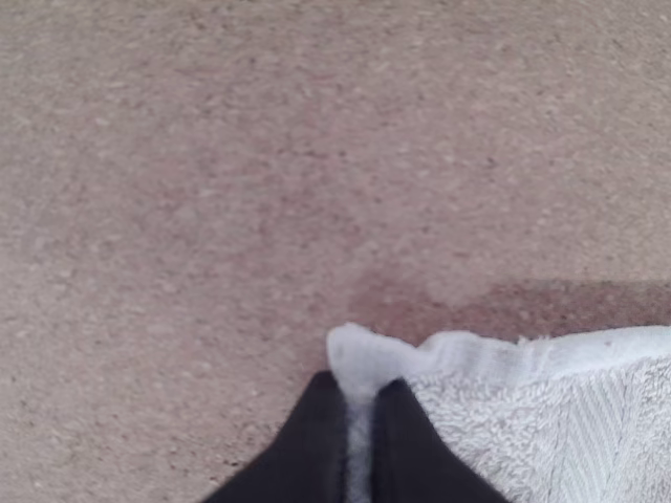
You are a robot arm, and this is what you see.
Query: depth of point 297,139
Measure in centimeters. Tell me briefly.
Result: Measured from the camera, point 297,139 is 9.3 centimeters away.
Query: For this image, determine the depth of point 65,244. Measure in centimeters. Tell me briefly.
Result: Point 65,244 has a depth from the camera of 9.1 centimeters.
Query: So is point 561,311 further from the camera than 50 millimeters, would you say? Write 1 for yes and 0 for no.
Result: 1
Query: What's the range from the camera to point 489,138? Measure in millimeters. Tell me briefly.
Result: The estimated depth of point 489,138 from the camera is 97 millimeters.
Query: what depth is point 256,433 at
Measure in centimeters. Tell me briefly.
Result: The camera sees point 256,433 at a depth of 10.4 centimeters.
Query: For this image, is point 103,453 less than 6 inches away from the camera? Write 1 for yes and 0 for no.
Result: 1
